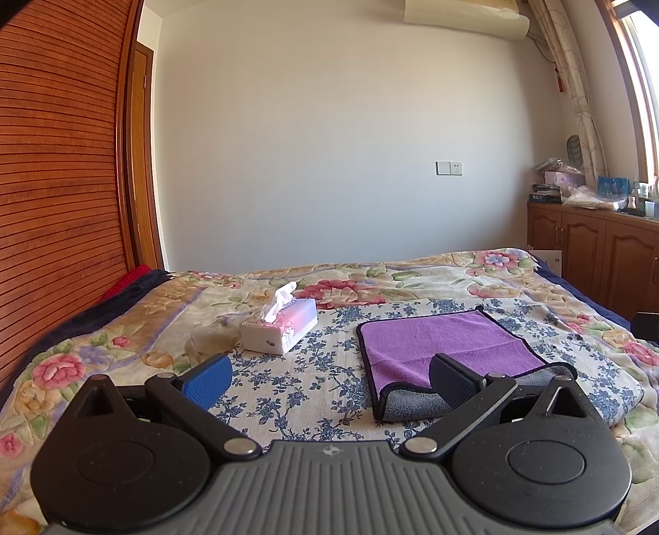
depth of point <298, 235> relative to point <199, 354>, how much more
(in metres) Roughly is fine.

1.3 metres

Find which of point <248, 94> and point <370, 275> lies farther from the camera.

Point <248, 94>

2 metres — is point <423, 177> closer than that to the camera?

Yes

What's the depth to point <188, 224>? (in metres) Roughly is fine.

1.8 metres

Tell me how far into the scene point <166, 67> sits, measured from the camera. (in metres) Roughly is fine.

1.5 metres

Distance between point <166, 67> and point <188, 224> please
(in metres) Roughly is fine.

1.2 metres

